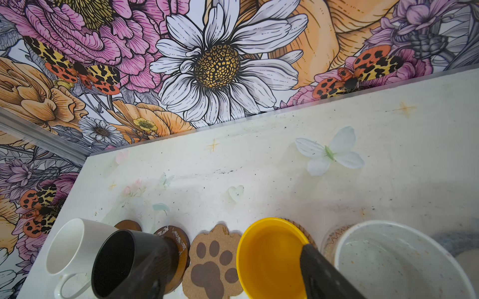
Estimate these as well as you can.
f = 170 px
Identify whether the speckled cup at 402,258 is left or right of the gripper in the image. right
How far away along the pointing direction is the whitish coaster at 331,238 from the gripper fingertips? 4.2 inches
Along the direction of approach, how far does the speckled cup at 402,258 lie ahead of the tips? 2.4 inches
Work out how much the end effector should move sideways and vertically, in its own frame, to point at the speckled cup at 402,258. 7.8 inches to the right and 3.8 inches down
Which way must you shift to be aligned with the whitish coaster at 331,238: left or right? right
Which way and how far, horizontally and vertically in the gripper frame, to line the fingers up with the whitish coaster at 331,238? 5.7 inches to the right and 4.8 inches down
